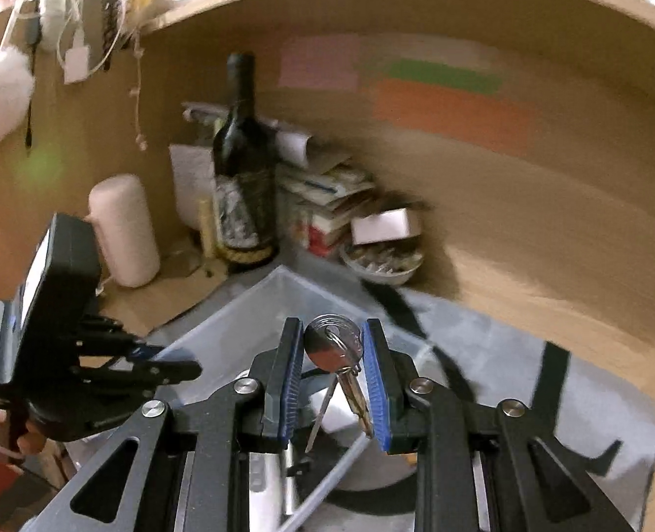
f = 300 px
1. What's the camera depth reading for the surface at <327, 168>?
39.4 cm
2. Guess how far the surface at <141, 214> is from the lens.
34.7 cm
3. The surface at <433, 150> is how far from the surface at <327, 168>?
14.3 cm
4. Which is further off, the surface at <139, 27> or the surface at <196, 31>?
the surface at <196, 31>
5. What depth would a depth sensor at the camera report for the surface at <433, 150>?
35.1 cm
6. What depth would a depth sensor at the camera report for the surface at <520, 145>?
28.0 cm
